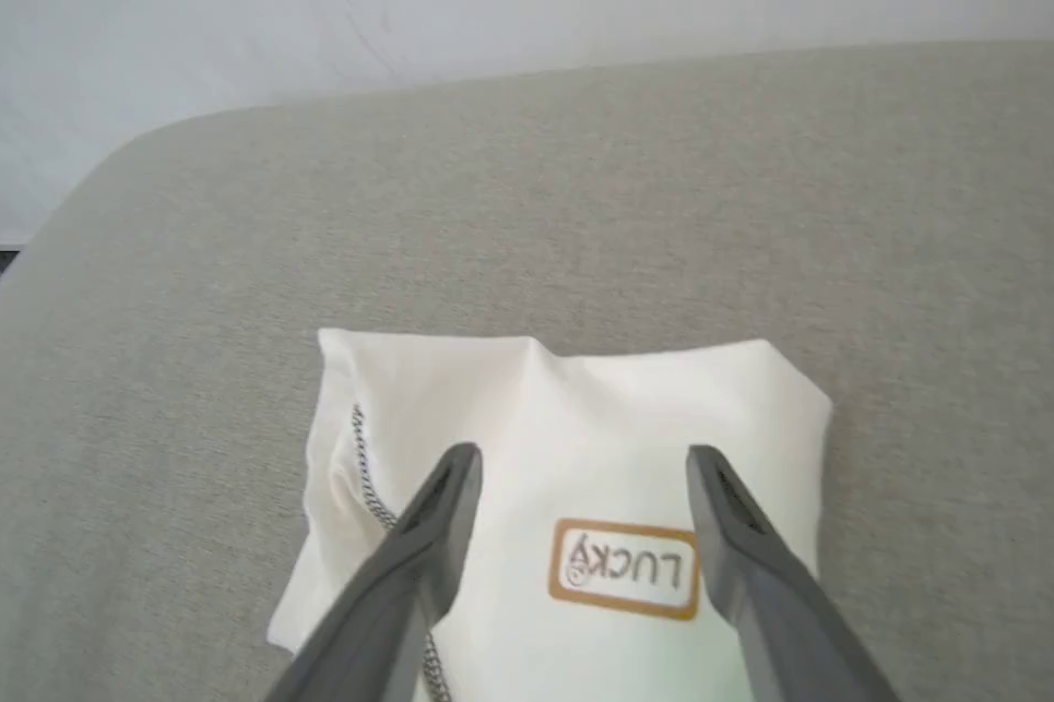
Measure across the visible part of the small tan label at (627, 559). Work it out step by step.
True size ≈ 2.2 cm
Opposite edges: (620, 611), (633, 525)
Size in the image = √((633 - 620)² + (611 - 525)²) = 87 px
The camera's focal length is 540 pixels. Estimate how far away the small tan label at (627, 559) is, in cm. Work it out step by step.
Depth = focal length × true size / size in the image = 540 × 2.2 / 87 = 13.7 cm
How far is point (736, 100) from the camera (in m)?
0.273
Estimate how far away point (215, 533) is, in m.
0.217
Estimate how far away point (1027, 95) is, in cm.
23.2
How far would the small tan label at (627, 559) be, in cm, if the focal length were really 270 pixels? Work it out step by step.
Depth = focal length × true size / size in the image = 270 × 2.2 / 87 = 6.8 cm
